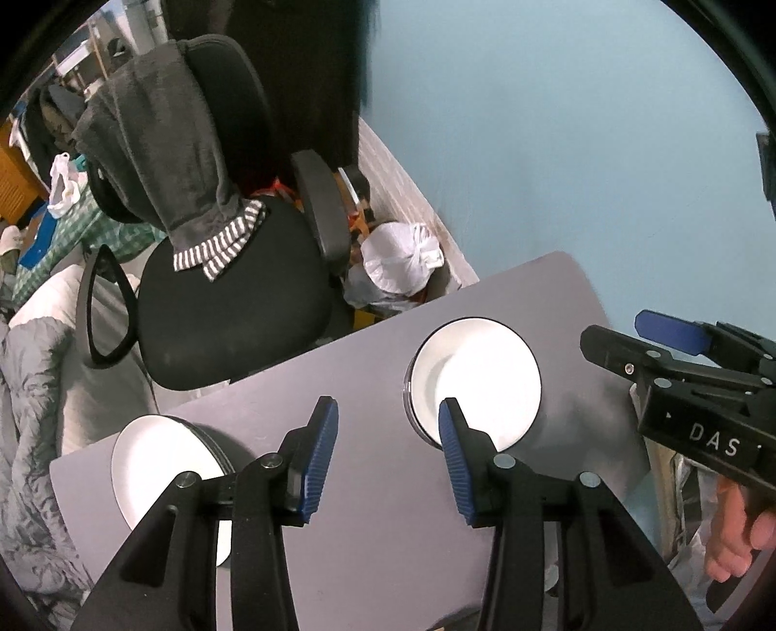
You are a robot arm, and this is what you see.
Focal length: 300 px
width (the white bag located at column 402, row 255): 18.8 cm.
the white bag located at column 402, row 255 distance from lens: 70.1 cm.
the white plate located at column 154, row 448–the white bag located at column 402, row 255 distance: 63.0 cm.
